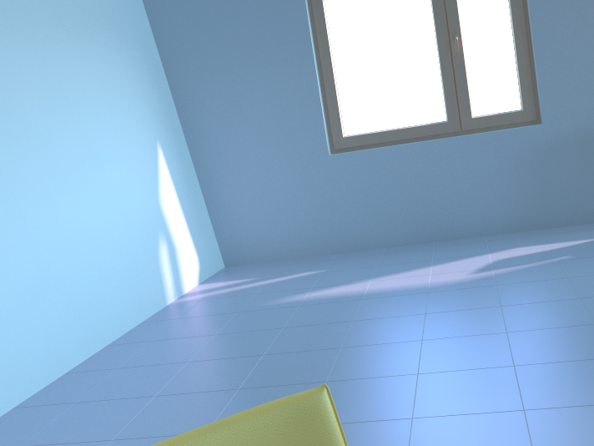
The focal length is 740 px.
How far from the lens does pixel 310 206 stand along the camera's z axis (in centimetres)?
535

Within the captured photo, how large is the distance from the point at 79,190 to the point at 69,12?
3.64ft

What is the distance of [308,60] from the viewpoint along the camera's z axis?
17.0 feet

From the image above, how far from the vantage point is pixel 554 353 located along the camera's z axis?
275 centimetres

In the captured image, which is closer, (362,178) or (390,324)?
(390,324)

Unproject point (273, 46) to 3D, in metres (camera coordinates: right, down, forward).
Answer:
(-0.17, -1.25, 5.20)

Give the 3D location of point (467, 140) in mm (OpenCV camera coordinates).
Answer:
(1173, -565, 5037)

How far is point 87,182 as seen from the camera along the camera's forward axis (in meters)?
3.94

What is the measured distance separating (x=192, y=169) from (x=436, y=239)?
1837 mm

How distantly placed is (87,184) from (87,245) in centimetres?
34

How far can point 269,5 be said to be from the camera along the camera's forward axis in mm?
5159

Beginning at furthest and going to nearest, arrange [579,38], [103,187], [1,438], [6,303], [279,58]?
[279,58] → [579,38] → [103,187] → [6,303] → [1,438]

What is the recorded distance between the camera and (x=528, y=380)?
2.55m

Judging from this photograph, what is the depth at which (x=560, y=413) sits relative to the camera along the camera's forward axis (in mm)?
2263

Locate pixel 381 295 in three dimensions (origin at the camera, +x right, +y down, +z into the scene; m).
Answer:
(0.46, 0.39, 4.00)

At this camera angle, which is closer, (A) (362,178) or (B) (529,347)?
(B) (529,347)

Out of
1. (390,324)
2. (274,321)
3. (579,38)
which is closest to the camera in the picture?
(390,324)

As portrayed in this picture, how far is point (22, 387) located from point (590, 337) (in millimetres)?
2364

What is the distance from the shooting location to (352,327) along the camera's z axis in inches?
138

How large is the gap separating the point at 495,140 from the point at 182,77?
228cm

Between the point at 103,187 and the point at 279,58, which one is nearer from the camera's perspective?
the point at 103,187

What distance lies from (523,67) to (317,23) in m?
1.45

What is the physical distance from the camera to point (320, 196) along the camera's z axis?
5318 millimetres
